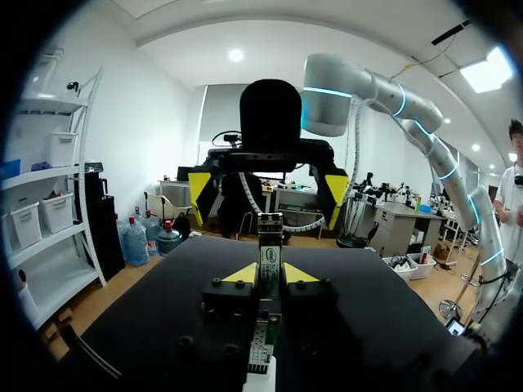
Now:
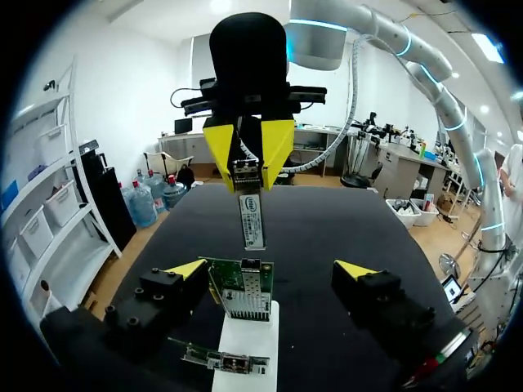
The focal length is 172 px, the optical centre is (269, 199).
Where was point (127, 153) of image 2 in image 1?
[129, 187]
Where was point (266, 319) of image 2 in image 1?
[264, 372]
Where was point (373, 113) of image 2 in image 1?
[369, 174]
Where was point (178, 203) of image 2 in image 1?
[175, 249]
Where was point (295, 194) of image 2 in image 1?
[293, 254]
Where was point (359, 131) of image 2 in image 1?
[356, 192]
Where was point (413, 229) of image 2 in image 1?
[411, 283]
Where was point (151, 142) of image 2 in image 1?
[153, 183]
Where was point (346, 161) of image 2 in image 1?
[343, 223]
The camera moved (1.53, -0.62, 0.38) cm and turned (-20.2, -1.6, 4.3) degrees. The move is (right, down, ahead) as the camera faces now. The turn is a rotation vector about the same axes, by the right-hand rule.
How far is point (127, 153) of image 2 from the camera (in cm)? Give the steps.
In image 1: (129, 187)
Lens distortion: too large to triangulate
Depth by eye ≈ 157.8 cm
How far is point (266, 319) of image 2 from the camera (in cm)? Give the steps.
In image 1: (264, 372)
Lens distortion: too large to triangulate
Depth by eye ≈ 18.6 cm
